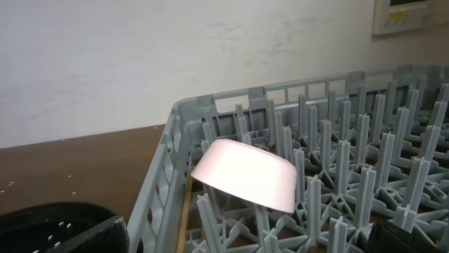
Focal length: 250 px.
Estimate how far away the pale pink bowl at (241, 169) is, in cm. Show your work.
True span ≈ 10.0 cm
Edge pixels: (204, 156), (295, 190)
Apparent span = √((295 - 204)² + (190 - 156)²) = 97 px
Depth = focal length × true span / apparent span = 250 × 10.0 / 97 = 25.8 cm
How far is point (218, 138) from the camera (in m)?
0.487
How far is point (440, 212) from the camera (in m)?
0.273
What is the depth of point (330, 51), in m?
0.581
